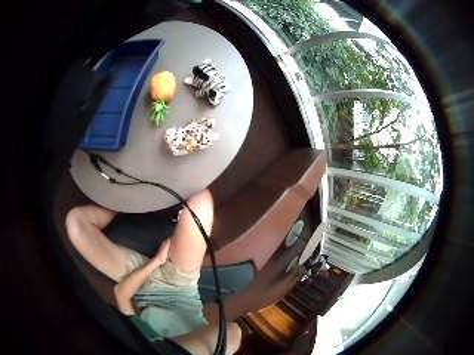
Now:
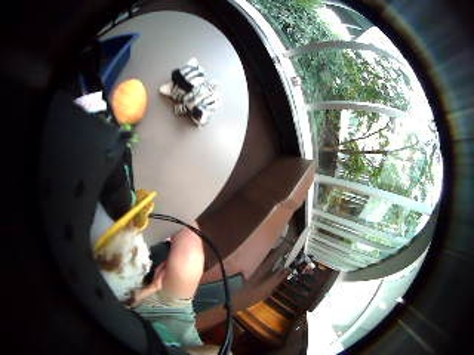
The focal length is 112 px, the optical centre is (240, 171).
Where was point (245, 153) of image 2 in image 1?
[256, 144]
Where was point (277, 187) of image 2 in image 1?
[288, 174]
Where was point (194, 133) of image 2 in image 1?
[211, 110]
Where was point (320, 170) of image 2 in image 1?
[334, 164]
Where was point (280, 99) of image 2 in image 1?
[287, 95]
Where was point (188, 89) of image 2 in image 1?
[206, 78]
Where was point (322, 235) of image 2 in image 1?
[338, 235]
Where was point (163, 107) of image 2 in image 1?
[187, 93]
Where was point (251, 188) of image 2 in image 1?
[263, 177]
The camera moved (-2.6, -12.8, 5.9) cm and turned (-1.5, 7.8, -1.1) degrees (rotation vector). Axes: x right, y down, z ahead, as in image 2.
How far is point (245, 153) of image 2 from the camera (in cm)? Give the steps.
Match in image 1: (256, 144)
Lens distortion: small
Without the rotation = (256, 144) rotated by (1.5, -7.8, 1.1) degrees = (241, 141)
Parallax in y = 141 - 153 = -12 px
Pixels from centre = 141 - 171 = -30 px
Depth = (focal length × move down - pixels from centre × move ahead) / parallax = (112 × (-12.8) - (-30) × 5.9) / (-12) = (-1433.6 - (-177)) / (-12) = -1256.6 / (-12) = 104.7 cm
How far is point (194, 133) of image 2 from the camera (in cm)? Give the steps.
Match in image 1: (211, 110)
Lens distortion: too large to triangulate
Estimated depth ≈ 30.4 cm
